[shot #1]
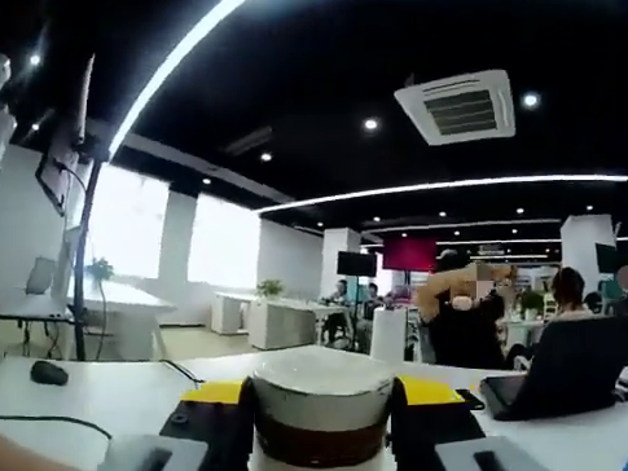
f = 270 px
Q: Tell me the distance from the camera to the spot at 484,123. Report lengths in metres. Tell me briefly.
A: Estimated at 2.11 metres.
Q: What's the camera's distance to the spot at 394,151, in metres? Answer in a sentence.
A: I'd say 3.49 metres.
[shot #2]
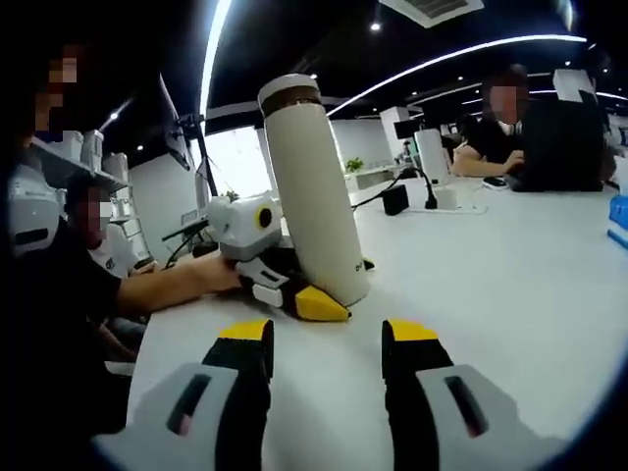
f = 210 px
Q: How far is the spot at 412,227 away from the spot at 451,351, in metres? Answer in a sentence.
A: It's about 0.28 metres.
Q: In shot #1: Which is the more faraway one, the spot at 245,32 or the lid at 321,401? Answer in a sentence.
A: The spot at 245,32 is deeper.
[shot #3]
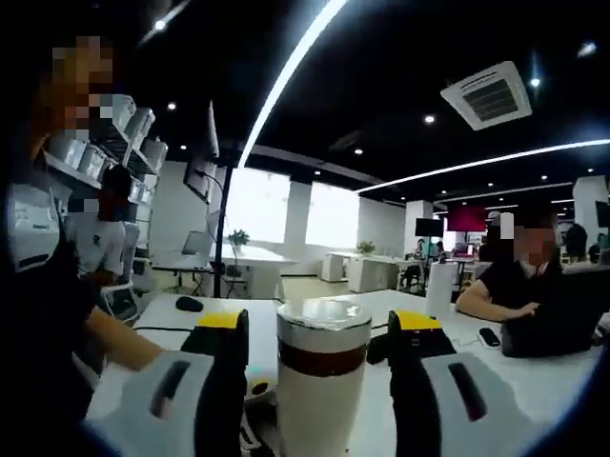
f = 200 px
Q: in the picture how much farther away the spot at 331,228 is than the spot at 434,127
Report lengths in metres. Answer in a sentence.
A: It's 3.01 metres farther away.
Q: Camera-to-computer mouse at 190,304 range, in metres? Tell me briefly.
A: Close to 0.51 metres.
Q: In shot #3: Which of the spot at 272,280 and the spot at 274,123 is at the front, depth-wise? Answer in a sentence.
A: The spot at 272,280 sits closer.
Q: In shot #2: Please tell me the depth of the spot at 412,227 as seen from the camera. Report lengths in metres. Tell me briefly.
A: Close to 0.36 metres.
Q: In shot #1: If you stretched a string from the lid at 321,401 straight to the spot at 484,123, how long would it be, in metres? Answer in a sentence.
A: My estimate is 2.85 metres.
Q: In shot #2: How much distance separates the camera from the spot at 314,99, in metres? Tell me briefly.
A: Close to 0.16 metres.
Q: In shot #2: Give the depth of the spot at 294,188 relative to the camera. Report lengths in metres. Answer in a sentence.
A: It's roughly 0.17 metres from the lens.
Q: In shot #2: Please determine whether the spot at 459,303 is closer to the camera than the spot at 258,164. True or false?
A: true
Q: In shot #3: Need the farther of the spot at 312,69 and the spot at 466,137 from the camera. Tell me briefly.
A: The spot at 466,137, I'd say.
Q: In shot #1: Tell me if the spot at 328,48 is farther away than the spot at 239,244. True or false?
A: false
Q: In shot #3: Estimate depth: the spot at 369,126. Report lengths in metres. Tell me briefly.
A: Roughly 3.02 metres.
